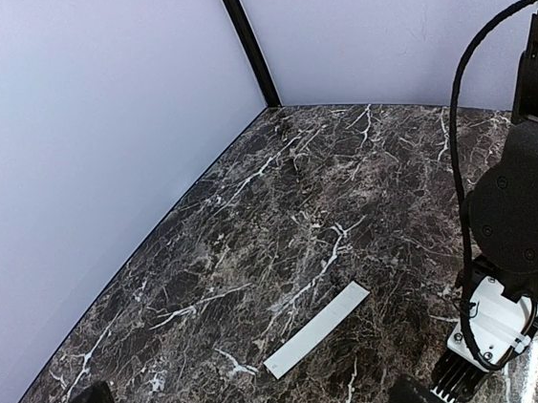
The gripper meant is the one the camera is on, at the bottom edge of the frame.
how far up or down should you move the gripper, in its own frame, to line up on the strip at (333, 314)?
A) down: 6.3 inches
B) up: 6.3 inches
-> A)
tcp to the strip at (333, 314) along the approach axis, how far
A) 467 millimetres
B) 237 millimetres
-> B)
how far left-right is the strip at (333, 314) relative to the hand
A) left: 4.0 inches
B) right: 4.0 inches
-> B)
